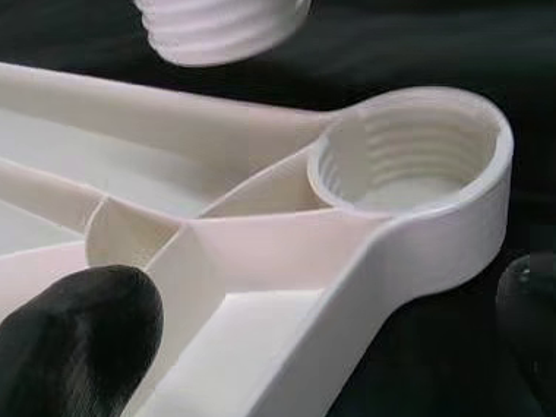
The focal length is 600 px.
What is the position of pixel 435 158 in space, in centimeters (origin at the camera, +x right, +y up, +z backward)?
(4.9, 1.5, -18.3)

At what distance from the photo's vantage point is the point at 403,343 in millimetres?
158

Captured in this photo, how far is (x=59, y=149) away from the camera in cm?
27.2

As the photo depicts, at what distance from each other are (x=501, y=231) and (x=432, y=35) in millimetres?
127

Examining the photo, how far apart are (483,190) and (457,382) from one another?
0.050 metres

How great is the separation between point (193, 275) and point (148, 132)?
9.4 cm

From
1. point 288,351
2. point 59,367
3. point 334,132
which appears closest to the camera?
point 59,367

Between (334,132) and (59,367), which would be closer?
(59,367)

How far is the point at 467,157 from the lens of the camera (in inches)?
6.87

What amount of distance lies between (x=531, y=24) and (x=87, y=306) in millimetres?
232

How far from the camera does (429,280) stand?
16.1 cm

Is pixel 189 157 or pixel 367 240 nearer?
pixel 367 240

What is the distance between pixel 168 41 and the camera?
163 mm

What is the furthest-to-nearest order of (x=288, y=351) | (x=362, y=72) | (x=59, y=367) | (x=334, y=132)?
(x=362, y=72) > (x=334, y=132) > (x=288, y=351) > (x=59, y=367)

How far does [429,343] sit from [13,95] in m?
0.243

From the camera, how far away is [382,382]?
0.151 metres

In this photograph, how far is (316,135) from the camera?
0.189 m

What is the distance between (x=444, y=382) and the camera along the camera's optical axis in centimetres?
14.7

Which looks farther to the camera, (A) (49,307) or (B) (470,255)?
(B) (470,255)

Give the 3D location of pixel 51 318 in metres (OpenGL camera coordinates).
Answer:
(-0.028, -0.014, -0.073)

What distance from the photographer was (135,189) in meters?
0.234

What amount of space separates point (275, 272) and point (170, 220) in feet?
0.121

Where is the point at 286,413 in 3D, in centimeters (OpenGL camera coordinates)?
(0.2, -4.8, -13.6)
